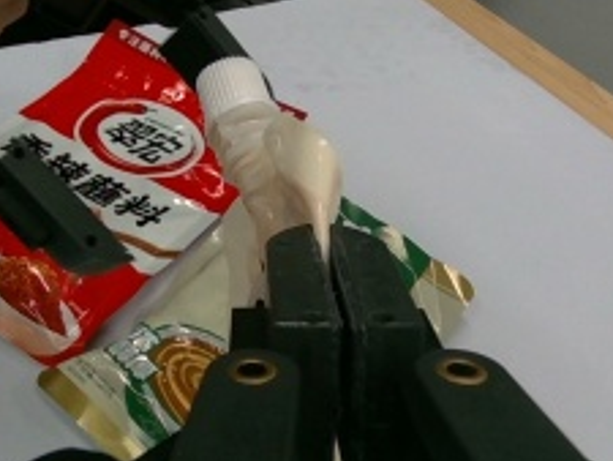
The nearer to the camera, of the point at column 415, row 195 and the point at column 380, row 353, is the point at column 380, row 353.
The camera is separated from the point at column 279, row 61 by 454 mm.
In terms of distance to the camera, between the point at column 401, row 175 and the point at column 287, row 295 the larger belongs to the point at column 401, row 175.
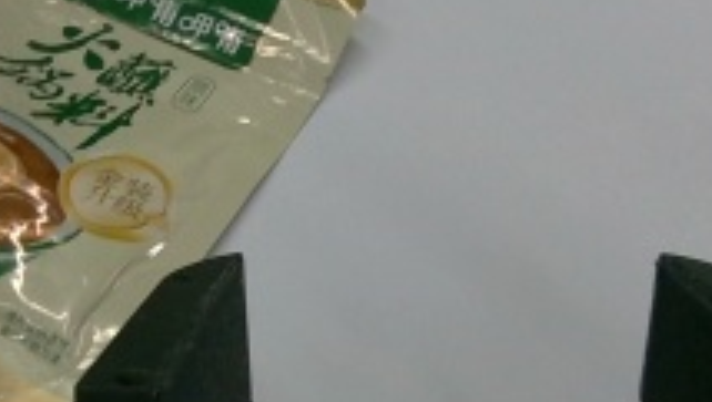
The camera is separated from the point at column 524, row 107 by 259 mm.
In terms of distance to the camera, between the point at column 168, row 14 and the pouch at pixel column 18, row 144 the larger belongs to the point at column 168, row 14.
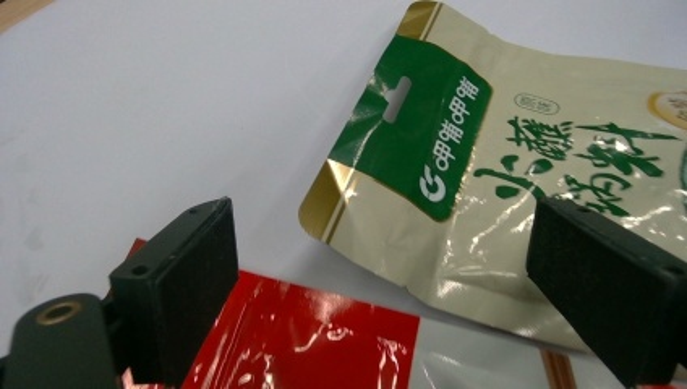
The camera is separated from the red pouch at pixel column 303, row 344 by 110 mm.
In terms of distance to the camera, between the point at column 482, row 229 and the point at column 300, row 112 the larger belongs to the point at column 300, row 112.
